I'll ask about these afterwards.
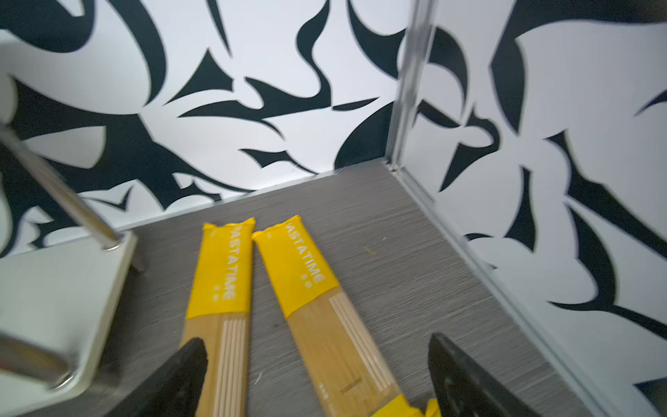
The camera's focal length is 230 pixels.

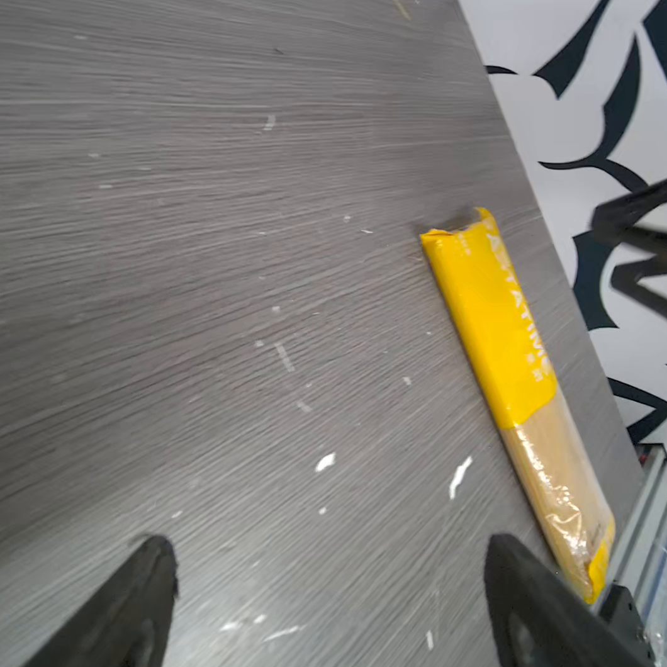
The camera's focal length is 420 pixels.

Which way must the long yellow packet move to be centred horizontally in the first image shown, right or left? Right.
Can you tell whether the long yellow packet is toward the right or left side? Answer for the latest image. Right.
